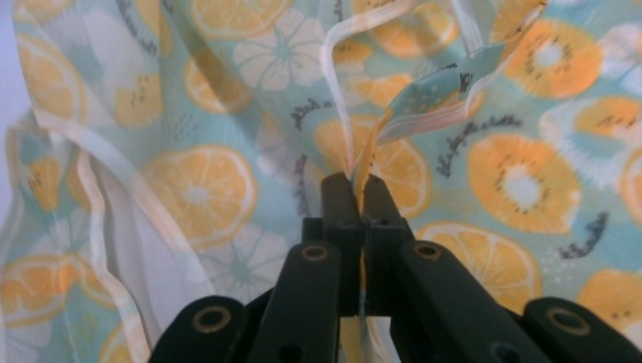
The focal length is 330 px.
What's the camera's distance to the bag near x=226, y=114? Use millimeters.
164 mm
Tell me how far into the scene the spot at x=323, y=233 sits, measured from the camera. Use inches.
3.3 in
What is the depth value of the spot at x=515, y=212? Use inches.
5.3 in
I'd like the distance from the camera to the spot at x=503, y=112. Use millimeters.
152 mm
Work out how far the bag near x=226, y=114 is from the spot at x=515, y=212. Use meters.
0.138 m
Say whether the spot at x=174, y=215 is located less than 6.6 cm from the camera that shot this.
no
